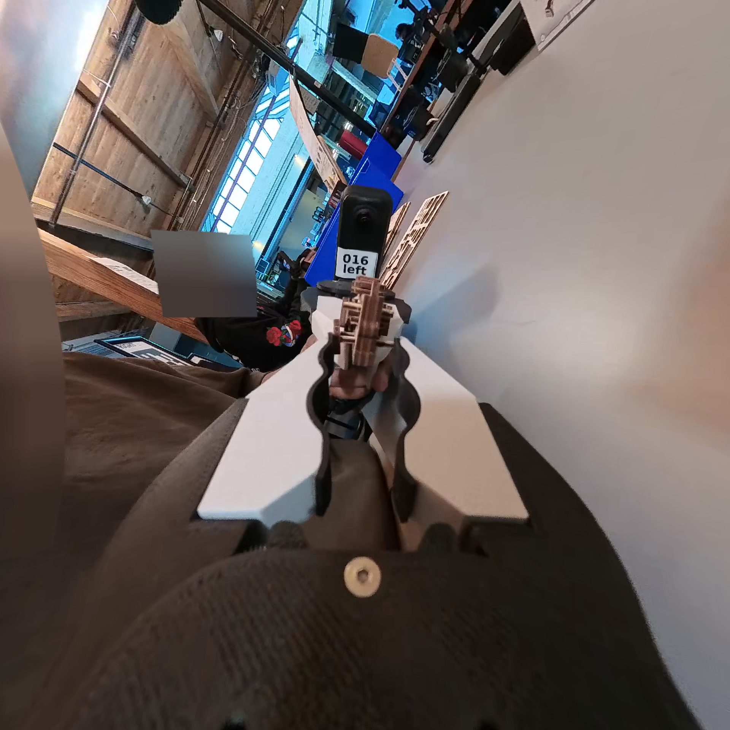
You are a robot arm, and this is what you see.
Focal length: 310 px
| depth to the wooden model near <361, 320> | 5.4 inches |
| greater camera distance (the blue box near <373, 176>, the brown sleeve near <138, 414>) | the blue box |
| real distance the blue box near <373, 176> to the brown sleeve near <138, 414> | 23.5 inches |
